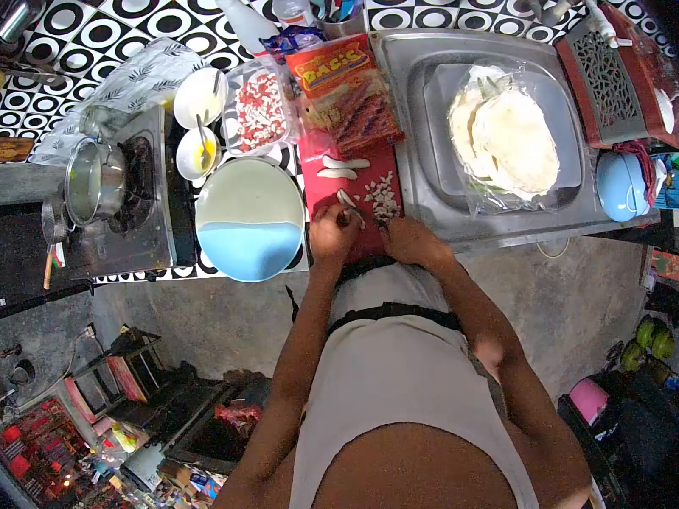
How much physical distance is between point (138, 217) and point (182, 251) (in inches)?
5.80

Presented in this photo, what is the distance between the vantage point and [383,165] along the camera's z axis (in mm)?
471

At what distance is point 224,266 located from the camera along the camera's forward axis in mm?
551

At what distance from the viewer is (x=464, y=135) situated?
39.0 centimetres

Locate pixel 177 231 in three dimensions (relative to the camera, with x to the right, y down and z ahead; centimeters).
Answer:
(-39.5, -5.4, 55.0)

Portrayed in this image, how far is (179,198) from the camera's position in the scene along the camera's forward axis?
528 millimetres

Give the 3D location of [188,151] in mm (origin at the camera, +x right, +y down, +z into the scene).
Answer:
(-337, -231, 484)

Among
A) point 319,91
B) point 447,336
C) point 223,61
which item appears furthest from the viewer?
point 223,61

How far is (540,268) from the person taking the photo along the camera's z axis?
3.814 ft

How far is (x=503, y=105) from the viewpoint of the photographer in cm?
34.8

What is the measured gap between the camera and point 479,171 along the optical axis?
15.48 inches

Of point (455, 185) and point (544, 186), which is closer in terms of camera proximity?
point (544, 186)

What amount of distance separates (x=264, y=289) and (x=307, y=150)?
3.682 ft

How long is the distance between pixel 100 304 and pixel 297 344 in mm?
2117

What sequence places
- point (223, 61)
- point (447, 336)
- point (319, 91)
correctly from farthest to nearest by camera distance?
point (223, 61) > point (319, 91) > point (447, 336)

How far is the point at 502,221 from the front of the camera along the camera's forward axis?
1.493 ft

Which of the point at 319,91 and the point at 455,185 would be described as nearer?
the point at 319,91

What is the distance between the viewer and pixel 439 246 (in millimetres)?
366

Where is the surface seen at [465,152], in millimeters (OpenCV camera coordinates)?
(222, -175, 393)

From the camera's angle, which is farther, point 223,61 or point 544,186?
point 223,61

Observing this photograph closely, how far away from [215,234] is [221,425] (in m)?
1.158

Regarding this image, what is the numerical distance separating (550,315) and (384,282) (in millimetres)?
1503

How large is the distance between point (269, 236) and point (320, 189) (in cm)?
14.4
